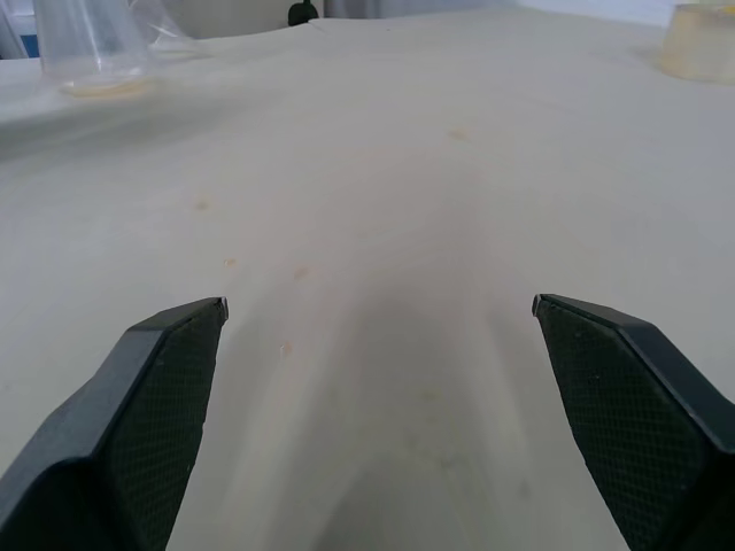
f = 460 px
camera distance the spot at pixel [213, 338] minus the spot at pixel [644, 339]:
0.025 m
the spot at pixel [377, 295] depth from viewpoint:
0.158 m
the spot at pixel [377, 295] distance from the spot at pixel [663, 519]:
0.106 m
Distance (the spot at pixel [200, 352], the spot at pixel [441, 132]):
0.234 m
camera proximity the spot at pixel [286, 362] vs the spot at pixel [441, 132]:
The spot at pixel [286, 362]
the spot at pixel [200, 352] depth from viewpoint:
0.087 m
